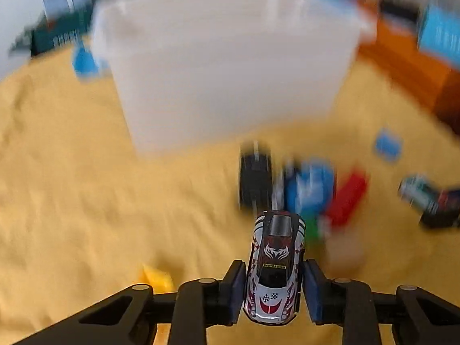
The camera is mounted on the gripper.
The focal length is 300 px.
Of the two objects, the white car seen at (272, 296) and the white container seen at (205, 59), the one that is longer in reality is the white container.
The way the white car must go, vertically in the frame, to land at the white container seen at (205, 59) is up.
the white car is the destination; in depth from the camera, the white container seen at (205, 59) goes closer
